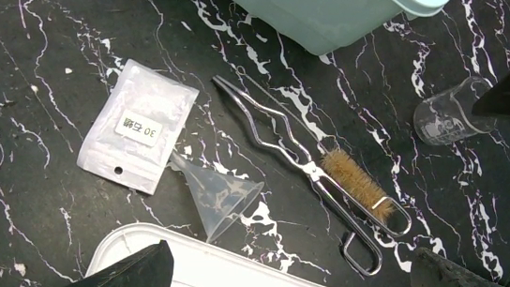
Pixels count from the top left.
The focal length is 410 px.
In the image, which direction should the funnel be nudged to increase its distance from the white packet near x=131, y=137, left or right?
right
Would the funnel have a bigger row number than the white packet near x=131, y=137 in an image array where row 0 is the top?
yes
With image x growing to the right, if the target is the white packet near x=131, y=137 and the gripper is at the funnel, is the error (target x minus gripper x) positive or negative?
negative
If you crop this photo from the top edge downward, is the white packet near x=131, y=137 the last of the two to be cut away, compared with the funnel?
no
